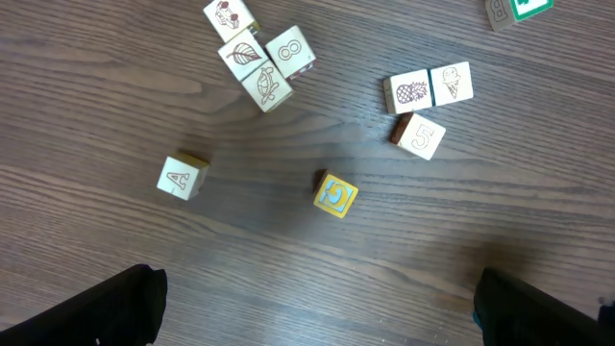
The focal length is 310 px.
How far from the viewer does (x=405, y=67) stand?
0.28 m

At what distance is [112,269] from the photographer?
31.7cm

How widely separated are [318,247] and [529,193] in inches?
8.10

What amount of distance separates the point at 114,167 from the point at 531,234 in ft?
1.33

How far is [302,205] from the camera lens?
299mm

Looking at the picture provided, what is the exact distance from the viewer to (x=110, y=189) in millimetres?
302

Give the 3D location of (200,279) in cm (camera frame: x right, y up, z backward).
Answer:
(-11.0, -10.7, -31.6)

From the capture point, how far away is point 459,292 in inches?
12.21

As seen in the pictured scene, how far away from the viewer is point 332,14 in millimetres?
269

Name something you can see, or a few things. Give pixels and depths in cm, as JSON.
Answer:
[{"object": "yellow cube", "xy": [334, 194], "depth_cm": 26.5}]

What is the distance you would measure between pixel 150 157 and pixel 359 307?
253 millimetres

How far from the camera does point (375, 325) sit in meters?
0.32

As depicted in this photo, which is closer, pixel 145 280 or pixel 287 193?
pixel 145 280

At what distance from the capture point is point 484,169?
0.29 m

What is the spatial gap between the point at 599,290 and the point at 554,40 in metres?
0.24

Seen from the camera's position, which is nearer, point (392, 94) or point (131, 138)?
point (392, 94)

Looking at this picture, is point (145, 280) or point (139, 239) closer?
point (145, 280)

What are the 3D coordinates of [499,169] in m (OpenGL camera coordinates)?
(0.177, 0.004, -0.287)
